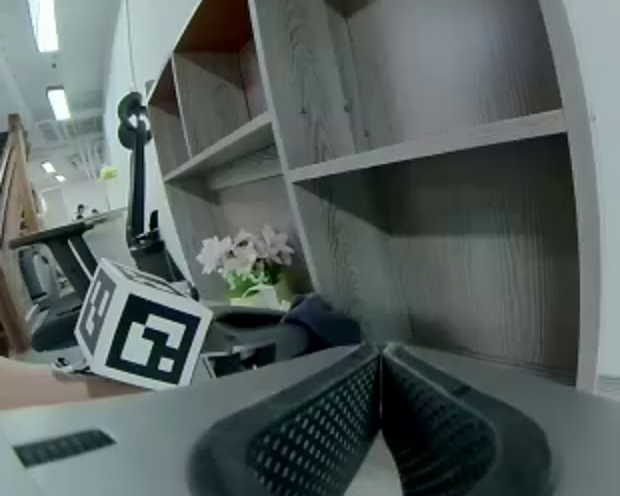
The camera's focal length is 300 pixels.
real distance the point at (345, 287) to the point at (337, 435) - 10.3 inches
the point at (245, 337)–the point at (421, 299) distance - 9.4 inches
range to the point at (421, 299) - 15.3 inches
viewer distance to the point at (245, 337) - 10.3 inches
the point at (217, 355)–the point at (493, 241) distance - 11.1 inches
